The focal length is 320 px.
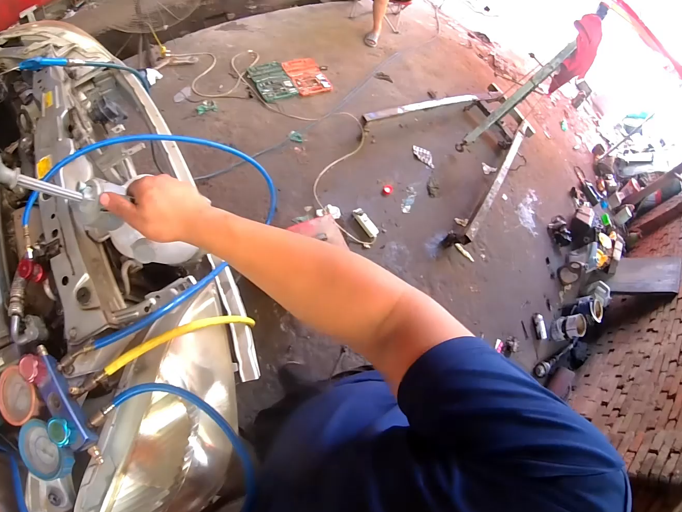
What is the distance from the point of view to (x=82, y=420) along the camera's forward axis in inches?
9.44

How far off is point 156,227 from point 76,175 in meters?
0.339

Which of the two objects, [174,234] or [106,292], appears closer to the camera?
[174,234]

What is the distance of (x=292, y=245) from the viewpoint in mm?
330

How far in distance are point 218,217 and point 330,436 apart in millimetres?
300

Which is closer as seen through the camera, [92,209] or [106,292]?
[92,209]

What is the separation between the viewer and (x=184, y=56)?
1.885m

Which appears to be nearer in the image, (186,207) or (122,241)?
(186,207)

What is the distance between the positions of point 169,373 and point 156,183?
0.361m

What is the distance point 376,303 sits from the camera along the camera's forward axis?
31.0 cm

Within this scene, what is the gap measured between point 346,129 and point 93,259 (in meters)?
1.748

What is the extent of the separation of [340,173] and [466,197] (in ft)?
3.062

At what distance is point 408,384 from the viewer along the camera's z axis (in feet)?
0.859

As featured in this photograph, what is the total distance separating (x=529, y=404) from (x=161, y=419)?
413 millimetres

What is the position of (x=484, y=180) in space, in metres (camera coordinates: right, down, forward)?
(1.112, -0.564, 2.213)

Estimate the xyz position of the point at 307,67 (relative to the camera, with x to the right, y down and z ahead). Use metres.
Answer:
(-0.211, -1.384, 2.038)

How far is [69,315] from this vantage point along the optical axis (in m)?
0.315

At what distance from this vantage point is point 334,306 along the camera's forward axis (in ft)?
1.045

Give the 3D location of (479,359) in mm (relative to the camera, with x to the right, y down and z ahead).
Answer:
(121, 88, 246)

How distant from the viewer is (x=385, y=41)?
7.946 feet

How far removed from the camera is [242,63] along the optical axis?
1968 mm
